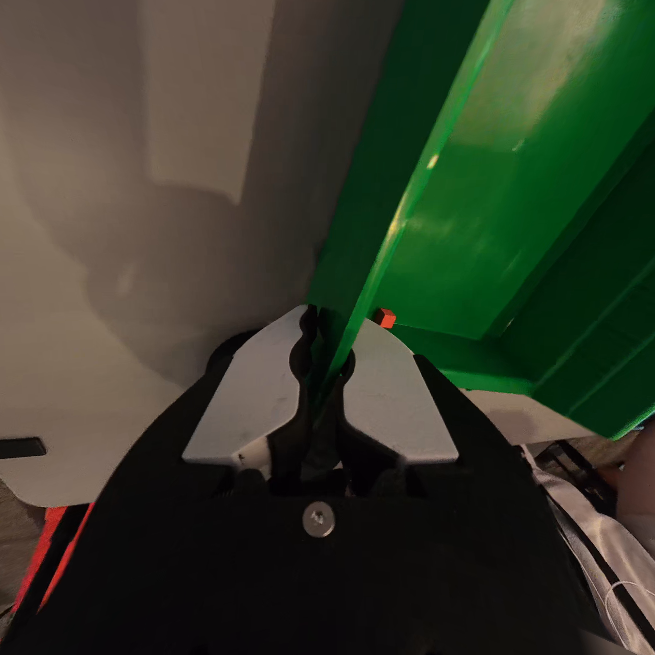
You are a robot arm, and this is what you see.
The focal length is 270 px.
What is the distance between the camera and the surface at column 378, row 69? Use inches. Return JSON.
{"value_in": 5.1}
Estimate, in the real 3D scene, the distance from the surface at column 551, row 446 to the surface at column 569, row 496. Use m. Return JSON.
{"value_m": 2.206}
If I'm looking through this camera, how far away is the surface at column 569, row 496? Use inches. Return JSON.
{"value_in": 15.9}
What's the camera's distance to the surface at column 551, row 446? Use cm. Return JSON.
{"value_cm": 205.3}
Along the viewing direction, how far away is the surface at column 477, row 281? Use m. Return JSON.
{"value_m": 0.201}
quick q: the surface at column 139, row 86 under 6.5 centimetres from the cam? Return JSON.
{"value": false}
